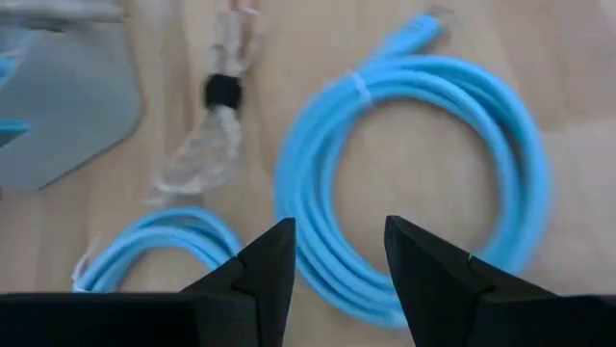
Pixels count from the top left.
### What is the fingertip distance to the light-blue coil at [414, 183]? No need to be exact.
71 mm.

